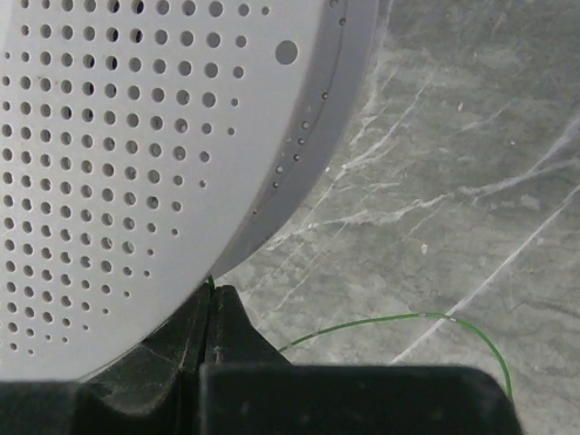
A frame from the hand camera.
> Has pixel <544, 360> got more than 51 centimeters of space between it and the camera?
no
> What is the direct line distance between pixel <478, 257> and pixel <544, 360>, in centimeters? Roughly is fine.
5 centimeters
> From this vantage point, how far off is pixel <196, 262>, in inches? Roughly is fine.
4 inches
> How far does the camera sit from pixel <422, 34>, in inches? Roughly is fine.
12 inches
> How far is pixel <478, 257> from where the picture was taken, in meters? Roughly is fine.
0.26 meters
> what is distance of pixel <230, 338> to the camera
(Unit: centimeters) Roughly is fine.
10 centimeters
